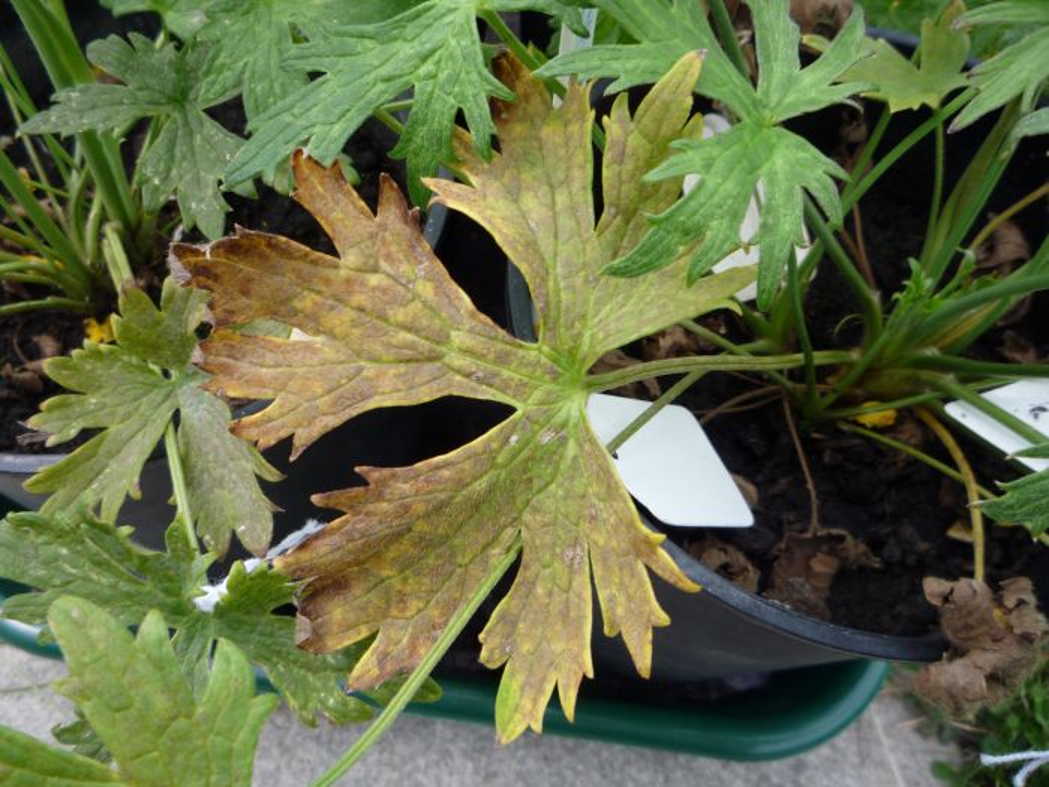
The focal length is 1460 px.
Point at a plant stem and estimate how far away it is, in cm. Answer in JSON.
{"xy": [712, 368], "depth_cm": 28.1}
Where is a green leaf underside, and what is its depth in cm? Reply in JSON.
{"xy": [466, 356], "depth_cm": 26.9}
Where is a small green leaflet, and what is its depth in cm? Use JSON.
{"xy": [143, 417], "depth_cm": 29.8}
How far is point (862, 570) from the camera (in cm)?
33.1
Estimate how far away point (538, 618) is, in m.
0.264
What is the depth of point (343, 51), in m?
0.276
